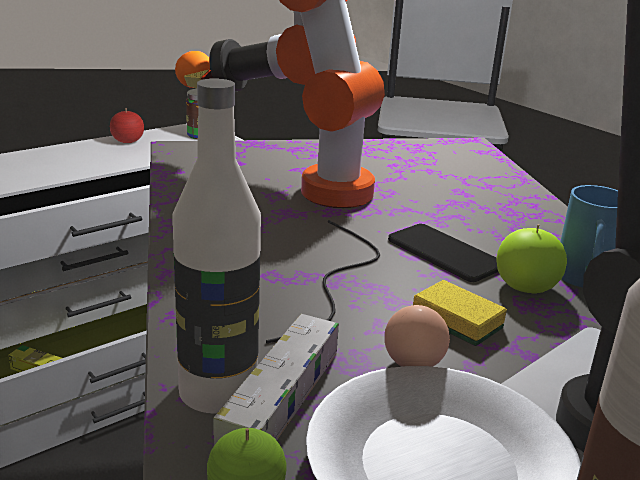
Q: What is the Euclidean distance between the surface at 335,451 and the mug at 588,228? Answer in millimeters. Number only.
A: 470
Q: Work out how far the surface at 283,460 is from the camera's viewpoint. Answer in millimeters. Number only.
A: 584
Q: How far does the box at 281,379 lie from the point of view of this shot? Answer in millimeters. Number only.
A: 680
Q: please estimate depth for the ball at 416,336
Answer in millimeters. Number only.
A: 732
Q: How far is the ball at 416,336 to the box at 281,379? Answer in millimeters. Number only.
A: 144
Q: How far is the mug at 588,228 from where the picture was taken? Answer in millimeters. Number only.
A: 920
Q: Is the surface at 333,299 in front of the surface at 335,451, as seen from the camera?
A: no
